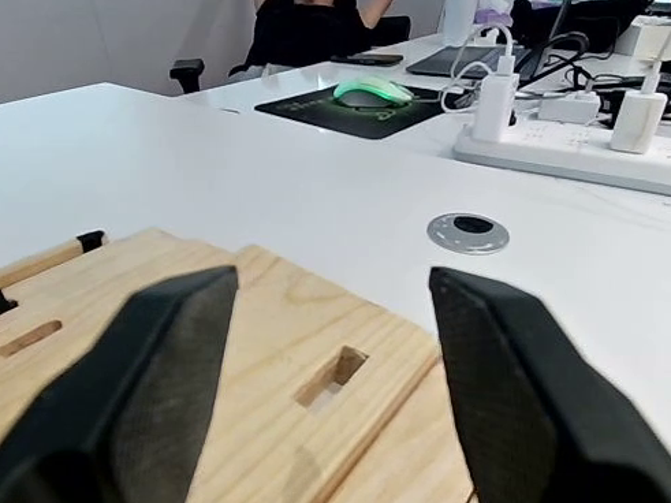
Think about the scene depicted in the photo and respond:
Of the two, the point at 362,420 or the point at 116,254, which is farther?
the point at 116,254

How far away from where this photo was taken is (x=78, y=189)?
39.3 centimetres

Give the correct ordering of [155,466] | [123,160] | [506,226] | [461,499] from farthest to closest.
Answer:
1. [123,160]
2. [506,226]
3. [461,499]
4. [155,466]

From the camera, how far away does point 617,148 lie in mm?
399

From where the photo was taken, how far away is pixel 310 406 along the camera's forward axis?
0.545 feet

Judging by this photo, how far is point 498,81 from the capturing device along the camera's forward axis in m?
0.414

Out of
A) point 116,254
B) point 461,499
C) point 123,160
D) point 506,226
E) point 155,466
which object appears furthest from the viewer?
point 123,160

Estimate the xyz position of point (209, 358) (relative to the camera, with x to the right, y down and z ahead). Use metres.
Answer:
(-0.026, 0.022, 0.083)

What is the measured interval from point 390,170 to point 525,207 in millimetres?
134

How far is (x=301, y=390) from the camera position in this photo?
16.7cm

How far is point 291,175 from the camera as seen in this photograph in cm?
42.1

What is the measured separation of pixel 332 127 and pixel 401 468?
0.489m

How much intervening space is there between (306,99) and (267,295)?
1.821 ft

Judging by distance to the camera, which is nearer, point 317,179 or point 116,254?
point 116,254

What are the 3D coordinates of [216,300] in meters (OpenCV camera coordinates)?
(-0.025, 0.010, 0.085)

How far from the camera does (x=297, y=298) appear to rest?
21.6 cm

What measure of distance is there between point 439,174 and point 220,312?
366mm

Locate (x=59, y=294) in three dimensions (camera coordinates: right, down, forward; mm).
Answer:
(-154, 24, 225)

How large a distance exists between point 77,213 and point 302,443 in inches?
12.27

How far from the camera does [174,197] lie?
1.241 feet

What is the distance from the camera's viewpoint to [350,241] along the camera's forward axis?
31.3 cm

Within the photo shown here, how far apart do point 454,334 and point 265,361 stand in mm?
114

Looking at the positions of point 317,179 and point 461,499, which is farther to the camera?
point 317,179
